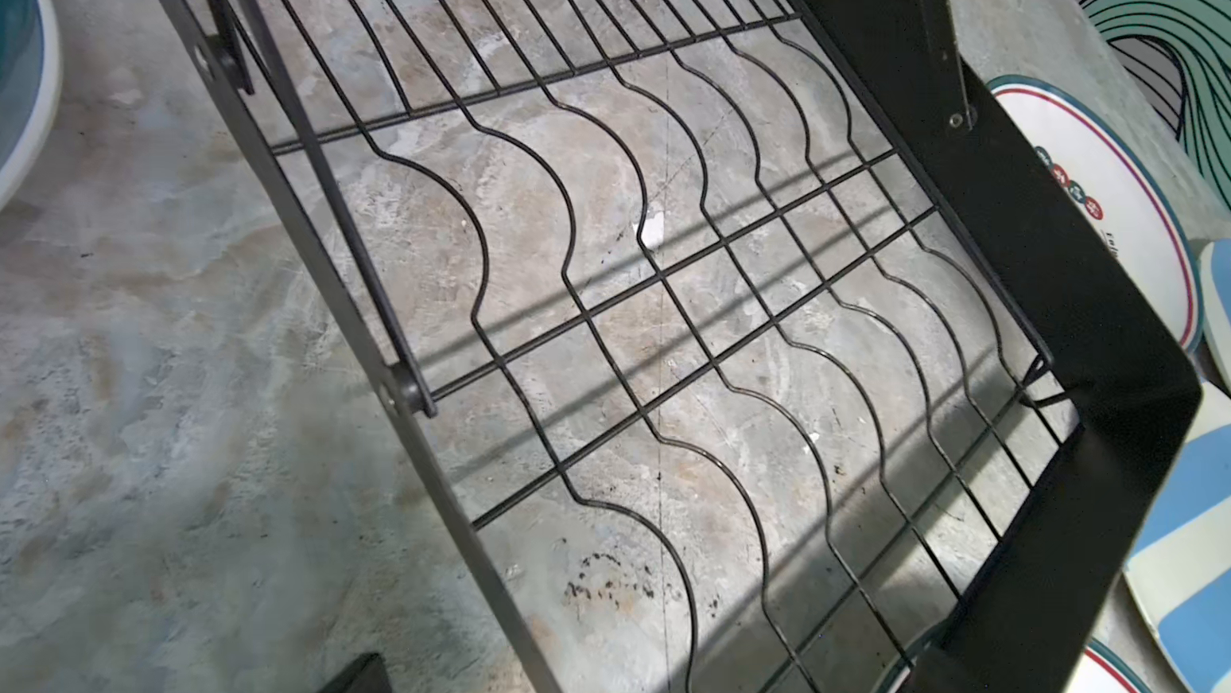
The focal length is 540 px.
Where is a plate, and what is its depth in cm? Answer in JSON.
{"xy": [1102, 176], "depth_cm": 39.1}
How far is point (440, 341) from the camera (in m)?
0.184
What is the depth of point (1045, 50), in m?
0.443
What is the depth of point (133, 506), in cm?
14.4
